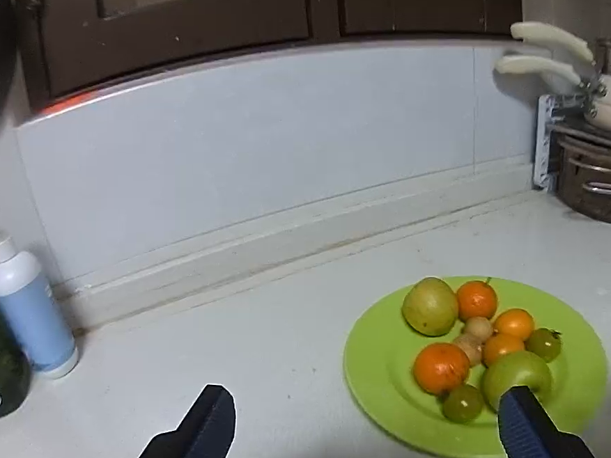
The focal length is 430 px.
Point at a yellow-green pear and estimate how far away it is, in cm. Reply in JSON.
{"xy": [429, 306], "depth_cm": 36.2}
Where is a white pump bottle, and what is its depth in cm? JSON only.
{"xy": [27, 294], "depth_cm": 30.6}
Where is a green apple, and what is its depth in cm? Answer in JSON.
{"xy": [516, 376], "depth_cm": 27.4}
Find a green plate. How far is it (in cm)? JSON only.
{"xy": [581, 364], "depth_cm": 31.8}
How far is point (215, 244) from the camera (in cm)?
48.3
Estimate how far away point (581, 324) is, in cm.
35.3
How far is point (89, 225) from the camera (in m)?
0.396
